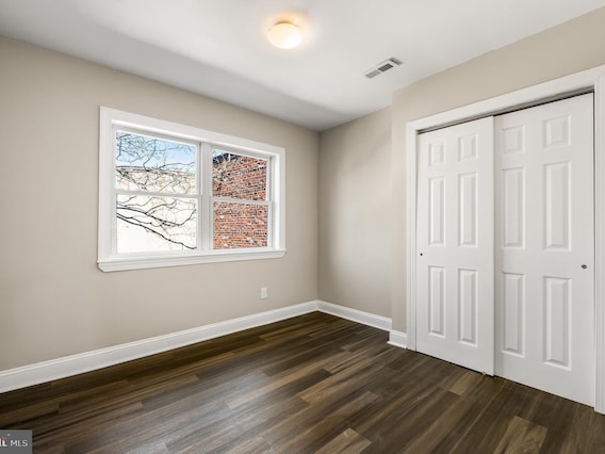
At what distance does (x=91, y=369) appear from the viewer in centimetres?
249

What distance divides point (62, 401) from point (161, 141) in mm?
2335

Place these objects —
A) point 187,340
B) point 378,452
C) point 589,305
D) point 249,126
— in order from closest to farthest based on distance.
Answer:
point 378,452
point 589,305
point 187,340
point 249,126

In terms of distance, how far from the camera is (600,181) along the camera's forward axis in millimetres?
1955

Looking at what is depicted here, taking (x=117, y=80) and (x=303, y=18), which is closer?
(x=303, y=18)

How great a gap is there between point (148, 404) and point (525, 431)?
2400 mm

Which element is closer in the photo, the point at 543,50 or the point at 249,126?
the point at 543,50

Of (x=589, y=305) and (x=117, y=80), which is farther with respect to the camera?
(x=117, y=80)

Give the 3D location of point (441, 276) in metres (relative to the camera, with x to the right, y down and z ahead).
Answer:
(1.29, 0.46, 2.79)

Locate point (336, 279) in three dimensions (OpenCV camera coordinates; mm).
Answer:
(464, 735, 4170)

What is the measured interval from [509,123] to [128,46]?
10.2 ft

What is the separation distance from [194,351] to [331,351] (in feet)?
4.42

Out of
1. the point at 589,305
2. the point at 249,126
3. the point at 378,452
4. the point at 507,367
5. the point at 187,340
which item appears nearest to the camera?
the point at 378,452

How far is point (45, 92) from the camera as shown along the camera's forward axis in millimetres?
2343

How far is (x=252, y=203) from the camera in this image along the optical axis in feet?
12.5

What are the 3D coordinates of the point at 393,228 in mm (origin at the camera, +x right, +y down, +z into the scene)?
(953, 16, 3146)

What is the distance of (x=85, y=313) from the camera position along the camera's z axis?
250cm

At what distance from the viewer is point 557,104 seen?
7.20 ft

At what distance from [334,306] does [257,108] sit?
9.06 ft

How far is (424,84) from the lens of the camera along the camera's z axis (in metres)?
2.88

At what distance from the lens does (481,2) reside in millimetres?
1921

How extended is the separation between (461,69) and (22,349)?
422 cm

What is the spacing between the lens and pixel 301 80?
2.92 meters
